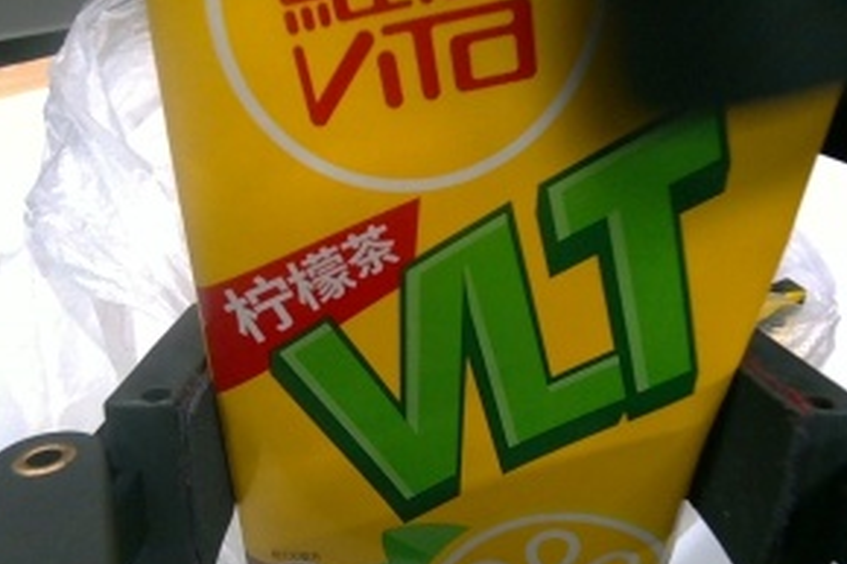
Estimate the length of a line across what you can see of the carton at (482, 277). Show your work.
Actual size ≈ 6.0 cm
Opposite edges: (201, 298), (774, 257)
Apparent size = √((774 - 201)² + (298 - 257)²) = 574 px
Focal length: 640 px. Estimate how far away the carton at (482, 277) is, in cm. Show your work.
Depth = focal length · actual size / apparent size = 640 · 6.0 / 574 = 6.7 cm
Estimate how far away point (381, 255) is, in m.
0.064
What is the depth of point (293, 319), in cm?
6.8
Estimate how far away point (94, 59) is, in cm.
17.6
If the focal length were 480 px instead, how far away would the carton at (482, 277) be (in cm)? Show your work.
Depth = focal length · actual size / apparent size = 480 · 6.0 / 574 = 5.0 cm
